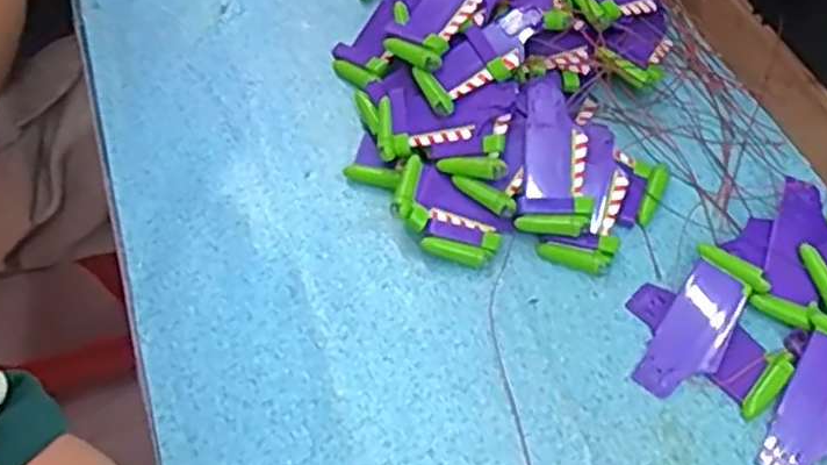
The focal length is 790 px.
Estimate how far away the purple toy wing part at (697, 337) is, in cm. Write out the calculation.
Edges: (703, 260), (657, 398)
True size: about 8.1 cm
Size in the image = sqrt((703 - 657)^2 + (398 - 260)^2) = 145 px
Distance = focal length * true size / size in the image = 790 * 8.1 / 145 = 44.1 cm
